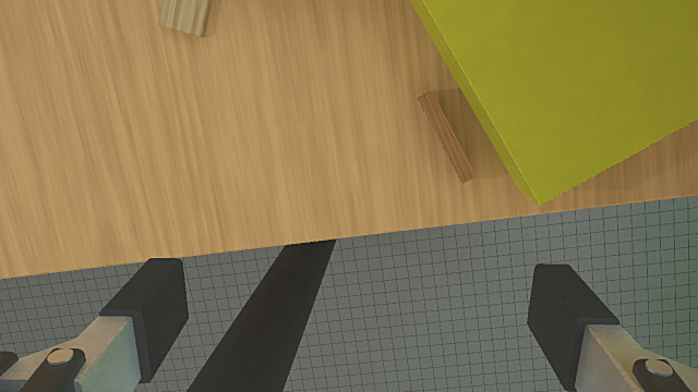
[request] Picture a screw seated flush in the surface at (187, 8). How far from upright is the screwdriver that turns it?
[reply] 0 deg
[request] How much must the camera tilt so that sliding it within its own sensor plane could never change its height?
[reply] 13 deg
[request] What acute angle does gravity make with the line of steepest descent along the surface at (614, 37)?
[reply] 90 deg
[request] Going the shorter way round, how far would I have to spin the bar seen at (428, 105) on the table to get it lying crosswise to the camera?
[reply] 61 deg
